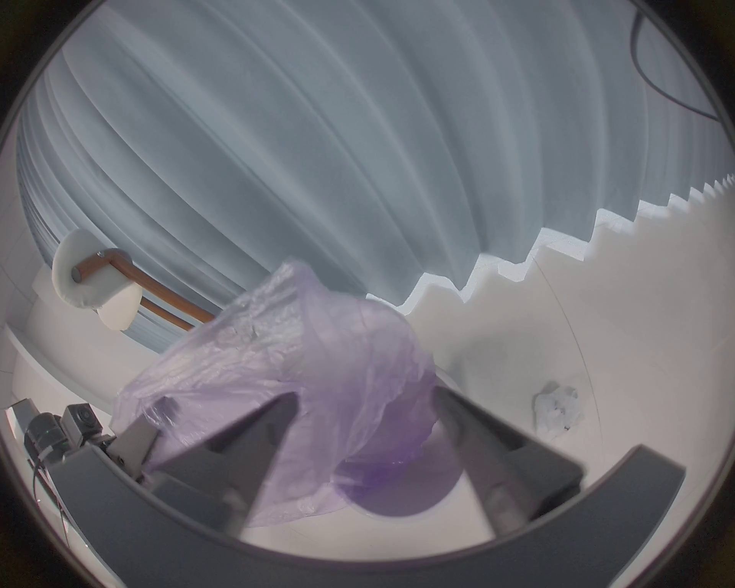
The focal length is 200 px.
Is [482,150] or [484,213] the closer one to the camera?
[482,150]

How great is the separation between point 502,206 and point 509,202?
0.063ft

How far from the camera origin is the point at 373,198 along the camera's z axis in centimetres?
40.6

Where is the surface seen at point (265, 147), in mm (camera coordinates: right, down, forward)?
(-168, -247, 262)

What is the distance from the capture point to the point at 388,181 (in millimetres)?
343

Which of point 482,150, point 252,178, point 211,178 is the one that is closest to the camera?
point 482,150

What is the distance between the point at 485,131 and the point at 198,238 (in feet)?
2.207

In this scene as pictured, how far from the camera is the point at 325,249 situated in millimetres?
534

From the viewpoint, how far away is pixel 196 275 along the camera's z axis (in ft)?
1.799

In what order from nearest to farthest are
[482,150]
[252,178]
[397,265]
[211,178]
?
[482,150] → [211,178] → [252,178] → [397,265]

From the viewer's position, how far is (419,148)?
26.1cm

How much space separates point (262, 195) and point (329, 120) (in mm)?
226

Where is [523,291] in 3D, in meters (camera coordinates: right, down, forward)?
(0.389, -0.009, 0.410)

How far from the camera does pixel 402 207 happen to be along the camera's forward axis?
0.386 metres

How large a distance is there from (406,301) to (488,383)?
0.329 m

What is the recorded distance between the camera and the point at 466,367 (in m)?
0.415

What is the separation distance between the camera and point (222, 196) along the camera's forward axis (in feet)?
1.128

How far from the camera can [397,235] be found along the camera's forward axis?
479 millimetres

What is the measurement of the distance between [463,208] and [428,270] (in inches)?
8.63

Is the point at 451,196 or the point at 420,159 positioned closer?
the point at 420,159

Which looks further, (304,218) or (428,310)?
(428,310)

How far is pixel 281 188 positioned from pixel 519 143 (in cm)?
43.8

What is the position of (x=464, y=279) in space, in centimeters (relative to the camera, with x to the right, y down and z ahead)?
(25.1, -4.0, 47.1)
